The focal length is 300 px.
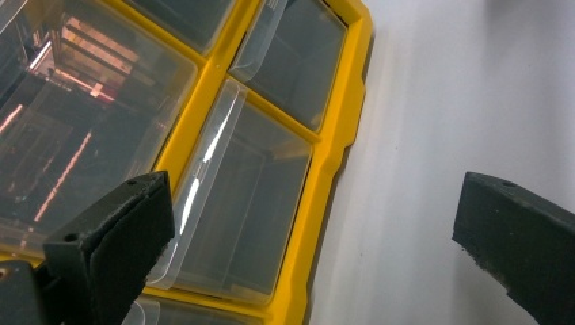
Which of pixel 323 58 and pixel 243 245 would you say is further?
pixel 323 58

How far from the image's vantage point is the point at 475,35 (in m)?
0.185

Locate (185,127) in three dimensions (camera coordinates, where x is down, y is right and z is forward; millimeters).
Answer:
(-18, -54, 155)

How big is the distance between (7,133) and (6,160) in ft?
0.035

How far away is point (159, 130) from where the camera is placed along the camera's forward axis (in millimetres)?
150

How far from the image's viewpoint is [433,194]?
16.1cm

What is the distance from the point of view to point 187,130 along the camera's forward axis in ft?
0.510

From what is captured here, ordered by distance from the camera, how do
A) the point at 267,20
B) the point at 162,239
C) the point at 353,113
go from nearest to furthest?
the point at 162,239, the point at 267,20, the point at 353,113

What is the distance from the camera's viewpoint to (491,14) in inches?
7.20

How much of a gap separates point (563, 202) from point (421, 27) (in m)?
0.163

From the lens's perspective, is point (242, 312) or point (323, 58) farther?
point (323, 58)

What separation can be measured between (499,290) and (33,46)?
0.719 feet

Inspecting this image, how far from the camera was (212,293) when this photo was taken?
6.17 inches

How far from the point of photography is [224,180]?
16.9cm

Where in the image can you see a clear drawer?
(251, 203)

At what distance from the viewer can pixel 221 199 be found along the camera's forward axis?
167mm

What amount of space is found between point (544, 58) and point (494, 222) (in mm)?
125

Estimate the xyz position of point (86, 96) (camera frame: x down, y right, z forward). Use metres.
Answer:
(-0.030, -0.092, 0.133)
